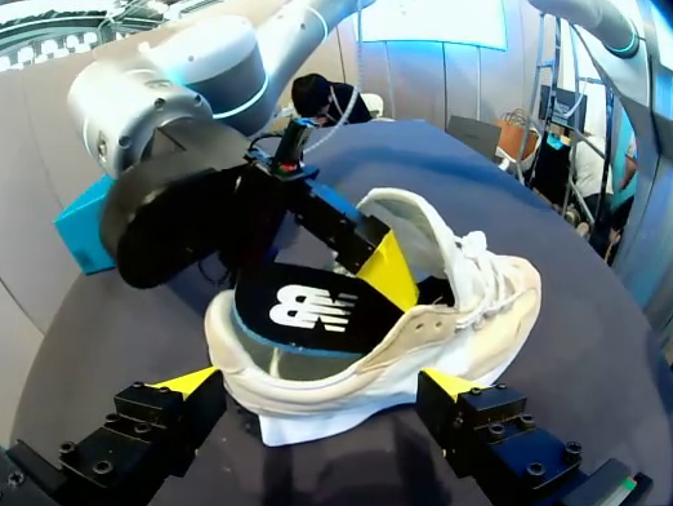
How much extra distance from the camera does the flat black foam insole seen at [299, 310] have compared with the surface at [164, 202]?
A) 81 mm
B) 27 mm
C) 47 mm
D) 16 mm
C)
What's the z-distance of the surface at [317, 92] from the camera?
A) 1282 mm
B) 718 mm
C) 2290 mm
A)
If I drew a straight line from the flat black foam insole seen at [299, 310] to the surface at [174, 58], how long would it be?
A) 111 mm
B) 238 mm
B)
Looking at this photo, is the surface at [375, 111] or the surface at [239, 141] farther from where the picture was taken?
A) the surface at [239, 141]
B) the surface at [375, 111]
B)
